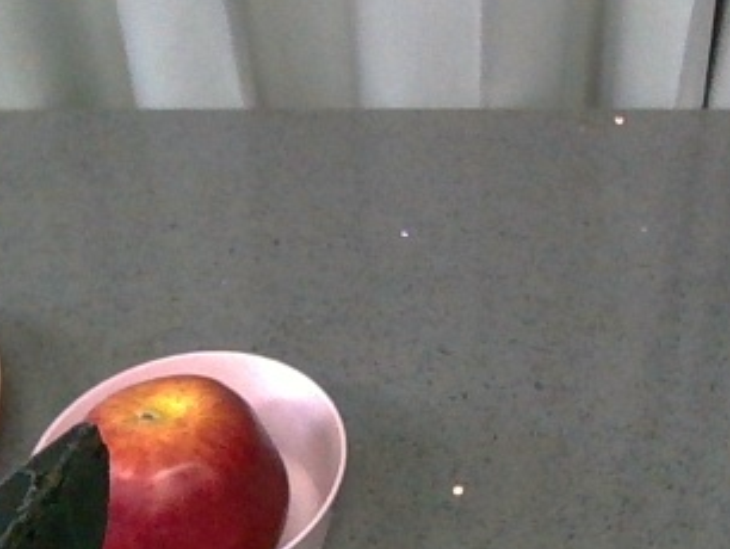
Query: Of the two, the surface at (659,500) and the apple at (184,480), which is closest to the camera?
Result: The apple at (184,480)
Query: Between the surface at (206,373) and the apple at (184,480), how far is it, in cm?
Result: 9.2 centimetres
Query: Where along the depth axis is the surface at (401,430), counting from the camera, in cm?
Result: 43.8 centimetres
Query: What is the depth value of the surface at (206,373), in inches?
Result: 16.7 inches
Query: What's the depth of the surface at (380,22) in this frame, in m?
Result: 0.688 metres
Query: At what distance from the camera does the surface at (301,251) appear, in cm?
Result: 56.6 centimetres
